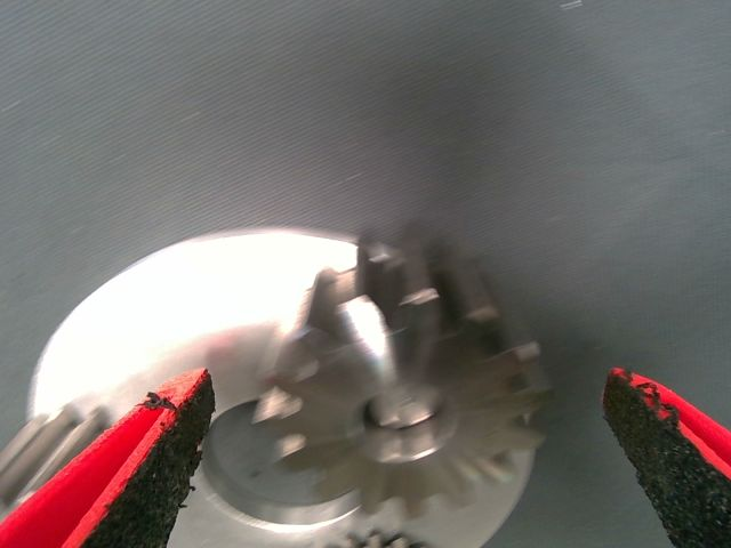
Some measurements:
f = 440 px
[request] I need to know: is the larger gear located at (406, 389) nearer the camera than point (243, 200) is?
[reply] yes
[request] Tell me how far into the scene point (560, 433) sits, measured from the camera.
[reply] Around 0.13 meters.
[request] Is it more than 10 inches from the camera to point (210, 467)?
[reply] no
